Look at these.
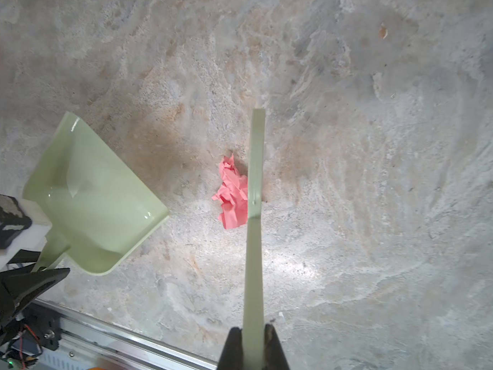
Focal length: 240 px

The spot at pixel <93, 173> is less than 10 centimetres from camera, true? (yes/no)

No

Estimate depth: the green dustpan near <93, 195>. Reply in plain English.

About 26.0 centimetres from the camera.

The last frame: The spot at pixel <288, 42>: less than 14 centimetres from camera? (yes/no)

No

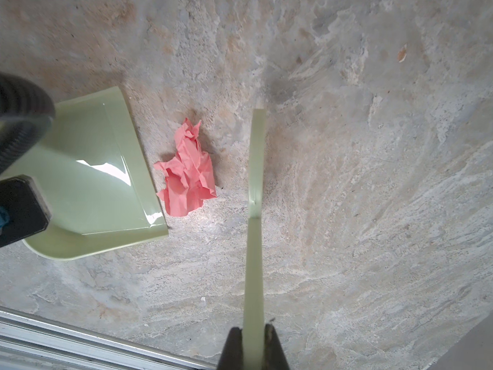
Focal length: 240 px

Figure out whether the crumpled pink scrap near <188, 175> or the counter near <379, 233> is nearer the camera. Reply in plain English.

The crumpled pink scrap is closer.

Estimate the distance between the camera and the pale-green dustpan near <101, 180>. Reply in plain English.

About 22.6 centimetres.

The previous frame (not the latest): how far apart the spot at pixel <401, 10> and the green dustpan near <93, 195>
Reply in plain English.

roughly 34.4 centimetres

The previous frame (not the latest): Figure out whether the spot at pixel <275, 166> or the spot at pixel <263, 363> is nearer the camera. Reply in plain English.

The spot at pixel <263, 363> is in front.

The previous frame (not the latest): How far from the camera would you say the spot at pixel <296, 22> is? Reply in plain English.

Looks like 25.2 centimetres.

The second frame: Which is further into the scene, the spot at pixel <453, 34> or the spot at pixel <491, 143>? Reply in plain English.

Farther: the spot at pixel <491, 143>

